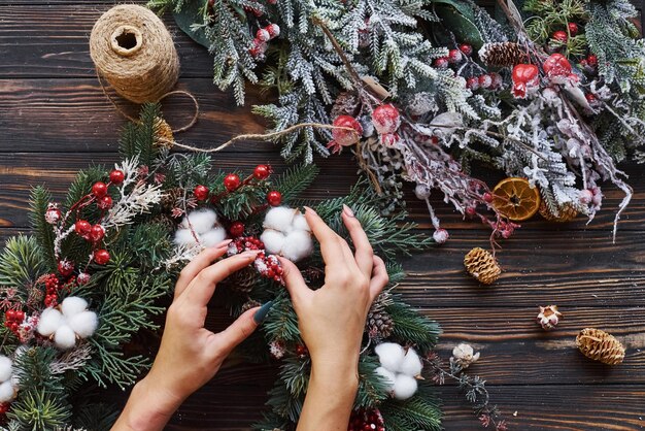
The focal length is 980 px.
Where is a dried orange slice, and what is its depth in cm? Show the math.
Position in the image: (515, 199)
Edges: (493, 190), (539, 207)
Span in the image = √((539 − 493)² + (207 − 190)²) = 49 px
True span ≈ 6.1 cm
Depth = focal length × true span / span in the image = 980 × 6.1 / 49 = 122.0 cm
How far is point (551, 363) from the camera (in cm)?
122.1
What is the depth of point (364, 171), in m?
1.216
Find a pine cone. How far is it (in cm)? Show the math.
Position in the image: (502, 54)
Edges: (479, 54), (528, 57)
Span in the image = √((528 − 479)² + (57 − 54)²) = 49 px
True span ≈ 5.7 cm
Depth = focal length × true span / span in the image = 980 × 5.7 / 49 = 114.0 cm
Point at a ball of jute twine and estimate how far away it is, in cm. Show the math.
Position in the image: (136, 57)
Edges: (106, 11), (183, 129)
Span in the image = √((183 − 106)² + (129 − 11)²) = 141 px
True span ≈ 15.9 cm
Depth = focal length × true span / span in the image = 980 × 15.9 / 141 = 110.5 cm
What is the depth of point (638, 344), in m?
1.229
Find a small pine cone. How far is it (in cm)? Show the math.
Position in the image: (600, 346)
Edges: (578, 335), (623, 358)
Span in the image = √((623 − 578)² + (358 − 335)²) = 51 px
True span ≈ 6.1 cm
Depth = focal length × true span / span in the image = 980 × 6.1 / 51 = 117.2 cm
